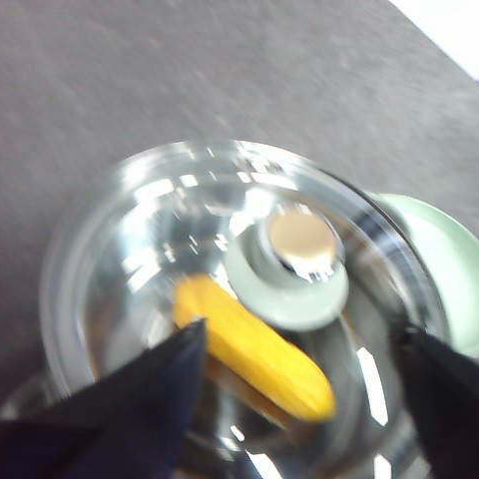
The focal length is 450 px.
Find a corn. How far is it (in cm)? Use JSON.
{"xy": [257, 349], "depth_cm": 22.5}
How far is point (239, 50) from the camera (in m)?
0.681
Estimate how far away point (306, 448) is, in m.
0.278
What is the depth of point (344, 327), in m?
0.339
